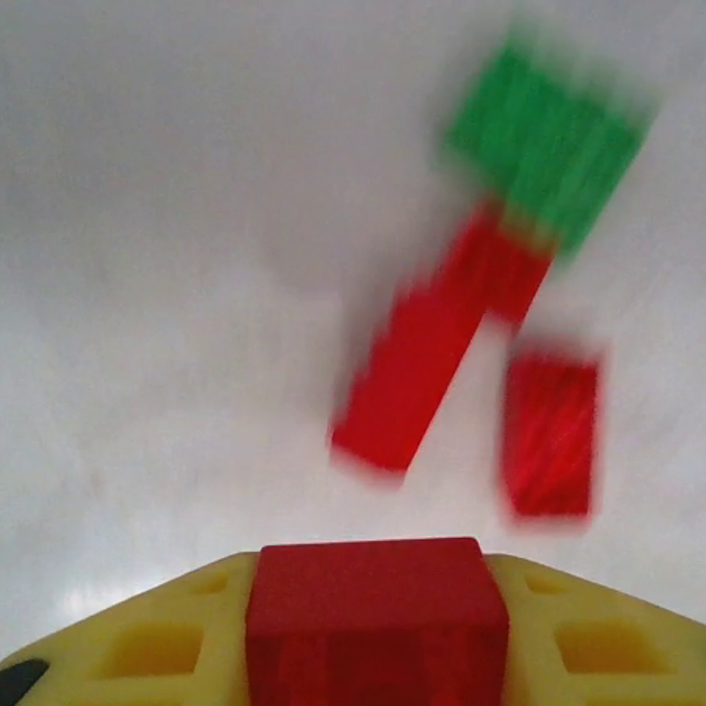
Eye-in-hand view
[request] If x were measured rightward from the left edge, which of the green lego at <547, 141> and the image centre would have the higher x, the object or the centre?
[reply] the object
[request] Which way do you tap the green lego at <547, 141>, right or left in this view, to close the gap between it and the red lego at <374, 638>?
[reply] left
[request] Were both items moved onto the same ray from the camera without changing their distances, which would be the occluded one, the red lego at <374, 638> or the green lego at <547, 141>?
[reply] the green lego
